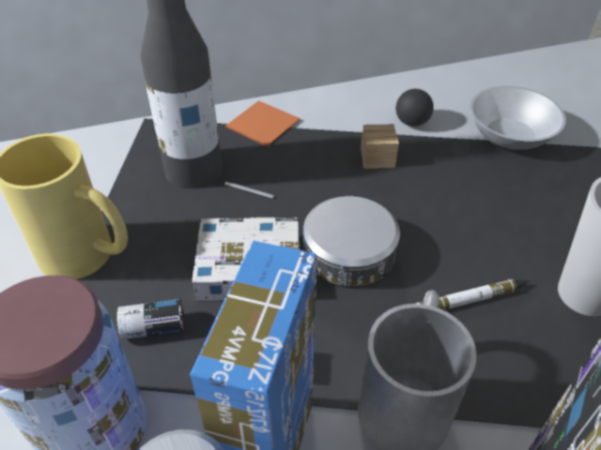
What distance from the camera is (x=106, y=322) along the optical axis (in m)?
0.36

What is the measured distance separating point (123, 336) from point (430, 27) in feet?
2.46

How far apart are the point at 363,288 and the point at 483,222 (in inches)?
5.73

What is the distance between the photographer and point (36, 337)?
331 millimetres

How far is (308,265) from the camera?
320mm

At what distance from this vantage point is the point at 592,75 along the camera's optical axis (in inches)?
30.26

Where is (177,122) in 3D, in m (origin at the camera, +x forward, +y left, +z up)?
(0.556, 0.114, 0.095)

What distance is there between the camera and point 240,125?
0.69 metres

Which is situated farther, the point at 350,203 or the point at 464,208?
the point at 464,208

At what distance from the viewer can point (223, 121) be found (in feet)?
2.30

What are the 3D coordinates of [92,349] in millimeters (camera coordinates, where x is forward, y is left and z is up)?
(337, 116, -69)

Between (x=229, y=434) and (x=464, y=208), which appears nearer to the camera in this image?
(x=229, y=434)

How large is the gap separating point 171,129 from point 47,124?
1.429 ft

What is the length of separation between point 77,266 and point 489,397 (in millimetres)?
357

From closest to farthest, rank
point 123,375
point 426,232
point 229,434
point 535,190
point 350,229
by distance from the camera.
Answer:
point 229,434 < point 123,375 < point 350,229 < point 426,232 < point 535,190

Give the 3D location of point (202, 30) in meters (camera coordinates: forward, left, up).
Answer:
(0.878, 0.143, 0.283)

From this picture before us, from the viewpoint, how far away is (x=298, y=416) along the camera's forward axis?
15.22 inches

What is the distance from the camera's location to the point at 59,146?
50.6 cm

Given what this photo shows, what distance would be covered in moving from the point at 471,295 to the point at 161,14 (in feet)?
1.14

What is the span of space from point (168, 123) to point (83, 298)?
0.25 metres

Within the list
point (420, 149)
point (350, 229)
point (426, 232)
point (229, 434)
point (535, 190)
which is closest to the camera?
point (229, 434)

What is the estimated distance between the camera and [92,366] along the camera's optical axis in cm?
34.0

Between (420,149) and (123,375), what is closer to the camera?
(123,375)
